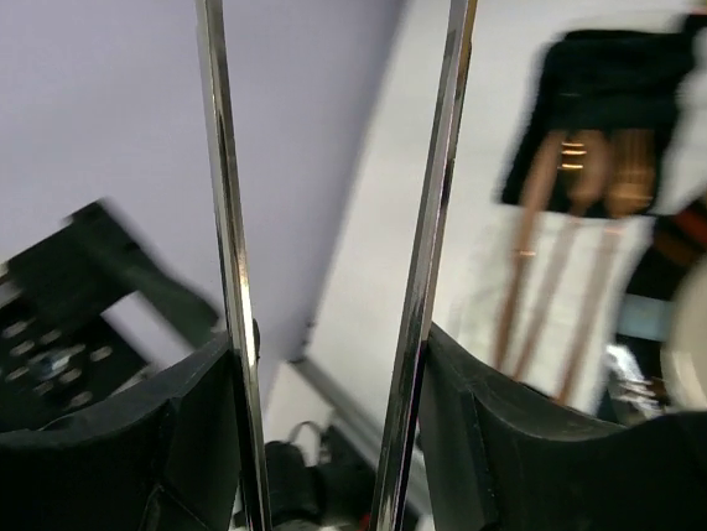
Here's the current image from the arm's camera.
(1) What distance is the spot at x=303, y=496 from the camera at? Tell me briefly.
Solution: 469mm.
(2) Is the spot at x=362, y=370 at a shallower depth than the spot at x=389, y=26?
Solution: Yes
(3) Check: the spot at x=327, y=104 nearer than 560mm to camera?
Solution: No
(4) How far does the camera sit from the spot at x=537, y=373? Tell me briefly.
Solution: Close to 385mm.
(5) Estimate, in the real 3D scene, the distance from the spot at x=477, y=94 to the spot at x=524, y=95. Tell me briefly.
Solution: Approximately 70mm.
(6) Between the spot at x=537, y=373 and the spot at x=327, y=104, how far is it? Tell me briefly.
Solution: Close to 510mm.
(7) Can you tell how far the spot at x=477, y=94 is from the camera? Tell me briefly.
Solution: Depth: 523mm.
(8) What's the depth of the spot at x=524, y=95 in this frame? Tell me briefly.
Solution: Roughly 464mm.
